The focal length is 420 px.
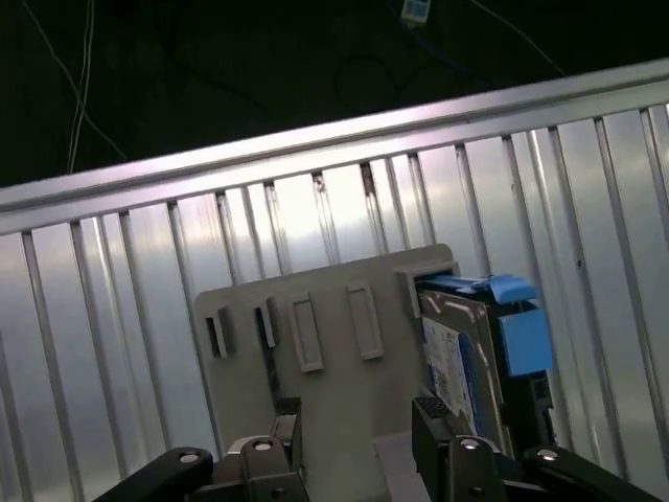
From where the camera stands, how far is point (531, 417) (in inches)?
7.16

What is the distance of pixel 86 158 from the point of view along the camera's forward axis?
45.87 inches

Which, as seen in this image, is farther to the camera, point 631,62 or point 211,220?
point 631,62

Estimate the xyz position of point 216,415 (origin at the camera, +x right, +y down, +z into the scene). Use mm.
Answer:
(-93, 129, 333)

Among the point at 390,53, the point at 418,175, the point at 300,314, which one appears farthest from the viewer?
the point at 390,53

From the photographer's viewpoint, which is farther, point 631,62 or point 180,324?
point 631,62

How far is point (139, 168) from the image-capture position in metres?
0.334

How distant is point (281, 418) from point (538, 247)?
0.285 metres

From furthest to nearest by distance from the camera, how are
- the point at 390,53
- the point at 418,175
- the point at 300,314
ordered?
the point at 390,53
the point at 418,175
the point at 300,314

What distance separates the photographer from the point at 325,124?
33.7 centimetres

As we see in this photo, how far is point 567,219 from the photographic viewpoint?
13.48 inches

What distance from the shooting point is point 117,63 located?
1.169 m

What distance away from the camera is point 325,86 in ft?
3.864

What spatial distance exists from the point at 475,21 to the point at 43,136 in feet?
4.181

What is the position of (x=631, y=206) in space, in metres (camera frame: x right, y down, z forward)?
(0.250, -0.041, 0.342)

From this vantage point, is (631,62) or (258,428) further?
(631,62)

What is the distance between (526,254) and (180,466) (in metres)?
0.317

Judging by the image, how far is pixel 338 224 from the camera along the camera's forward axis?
33.7cm

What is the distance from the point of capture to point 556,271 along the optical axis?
34.1 centimetres

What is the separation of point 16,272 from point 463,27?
49.33 inches

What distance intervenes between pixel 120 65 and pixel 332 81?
1.988ft

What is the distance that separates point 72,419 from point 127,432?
0.146 ft

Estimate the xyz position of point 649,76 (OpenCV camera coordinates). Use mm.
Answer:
(264, -148, 341)
